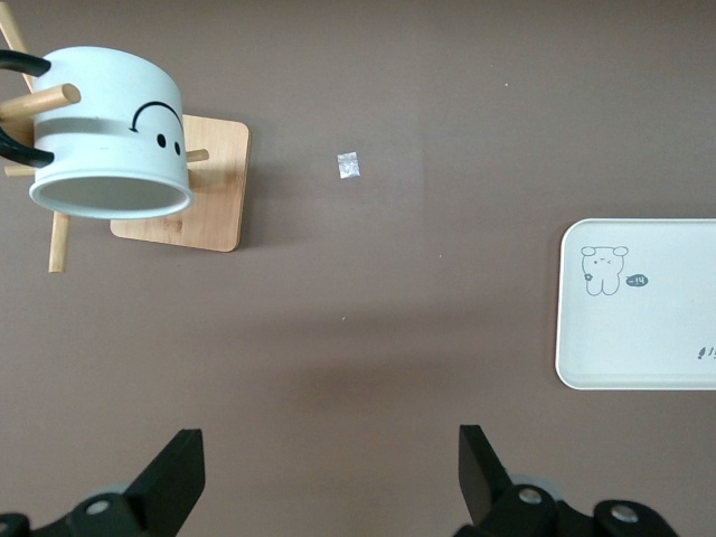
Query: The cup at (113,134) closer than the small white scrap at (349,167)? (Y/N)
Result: Y
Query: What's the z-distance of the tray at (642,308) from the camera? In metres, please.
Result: 0.554 metres
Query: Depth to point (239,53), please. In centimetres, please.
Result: 53.2 centimetres
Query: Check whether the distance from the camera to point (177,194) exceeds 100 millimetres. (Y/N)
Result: Y
